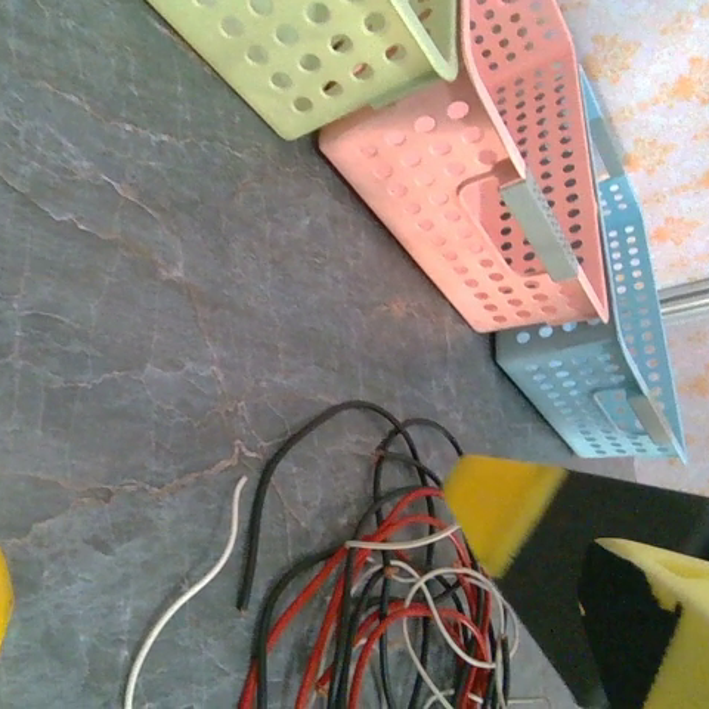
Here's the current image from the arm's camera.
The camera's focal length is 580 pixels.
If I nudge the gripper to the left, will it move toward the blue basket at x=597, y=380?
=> no
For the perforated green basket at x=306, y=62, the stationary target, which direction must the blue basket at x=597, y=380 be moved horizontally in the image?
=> left
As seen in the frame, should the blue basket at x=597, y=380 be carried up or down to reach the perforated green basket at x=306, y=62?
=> up
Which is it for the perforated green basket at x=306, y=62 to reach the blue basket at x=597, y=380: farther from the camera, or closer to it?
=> farther
